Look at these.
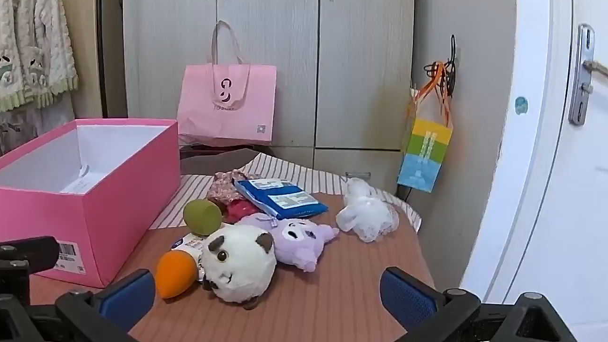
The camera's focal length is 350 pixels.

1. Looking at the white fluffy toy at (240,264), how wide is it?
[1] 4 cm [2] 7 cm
[2] 7 cm
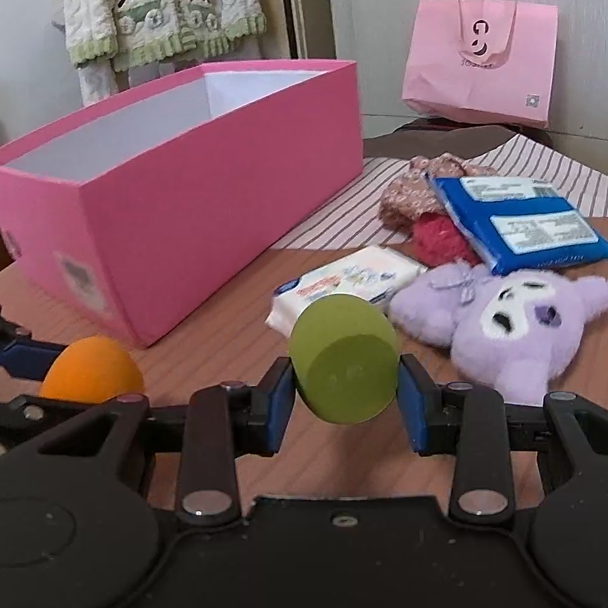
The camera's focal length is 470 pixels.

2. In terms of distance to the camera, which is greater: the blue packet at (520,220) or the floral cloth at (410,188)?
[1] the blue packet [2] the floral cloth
[2] the floral cloth
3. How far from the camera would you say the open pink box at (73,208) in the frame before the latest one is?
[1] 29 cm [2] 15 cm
[1] 29 cm
